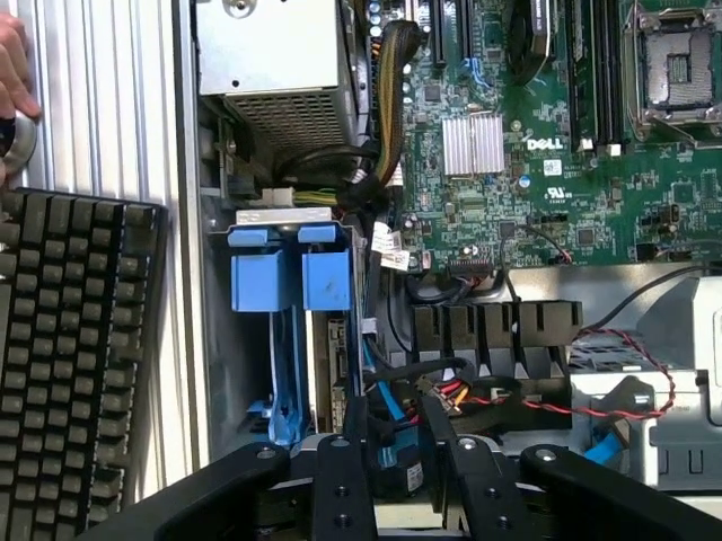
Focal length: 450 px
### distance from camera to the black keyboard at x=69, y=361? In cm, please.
34

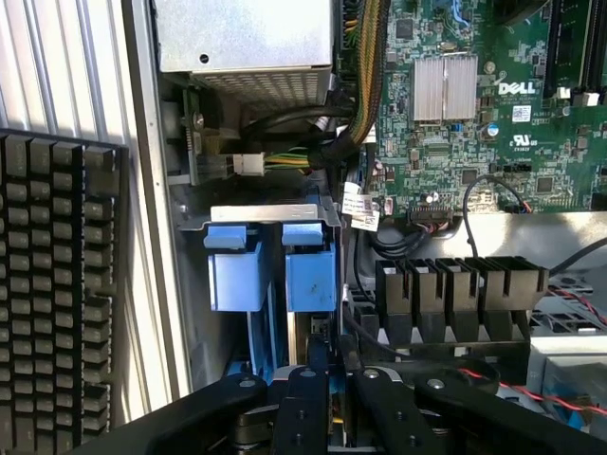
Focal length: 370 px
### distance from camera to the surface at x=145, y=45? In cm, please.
13

